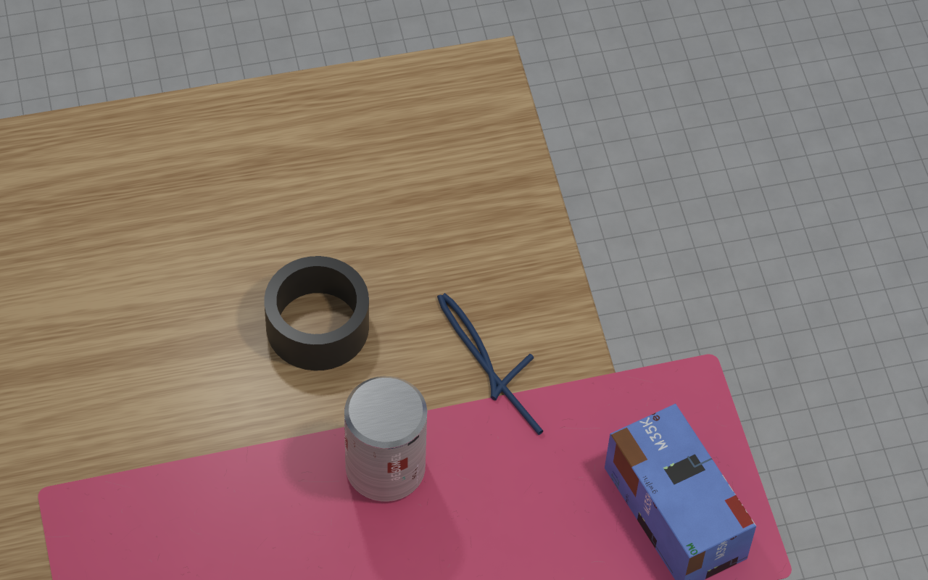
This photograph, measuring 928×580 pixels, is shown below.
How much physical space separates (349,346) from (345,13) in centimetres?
125.8

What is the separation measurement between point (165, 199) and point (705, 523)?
642 mm

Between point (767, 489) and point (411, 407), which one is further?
point (767, 489)

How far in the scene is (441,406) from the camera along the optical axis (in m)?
2.350

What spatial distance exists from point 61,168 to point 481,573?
1.991 ft

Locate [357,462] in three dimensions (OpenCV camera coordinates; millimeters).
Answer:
(-96, 156, 2246)

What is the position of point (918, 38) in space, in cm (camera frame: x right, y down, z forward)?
(64.4, -35.6, 353.4)

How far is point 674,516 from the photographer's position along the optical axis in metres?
2.218

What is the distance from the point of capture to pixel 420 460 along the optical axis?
2261 mm

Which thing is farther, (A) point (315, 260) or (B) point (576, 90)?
(B) point (576, 90)

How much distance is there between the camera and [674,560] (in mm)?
2237

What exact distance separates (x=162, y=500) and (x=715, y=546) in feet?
1.666

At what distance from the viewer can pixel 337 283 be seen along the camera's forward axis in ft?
7.839

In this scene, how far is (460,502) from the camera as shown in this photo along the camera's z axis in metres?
2.295

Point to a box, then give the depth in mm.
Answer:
[679,496], 2229 mm

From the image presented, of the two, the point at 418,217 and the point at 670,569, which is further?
the point at 418,217

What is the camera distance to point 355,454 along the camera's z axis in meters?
2.236

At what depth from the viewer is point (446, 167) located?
2.498 meters
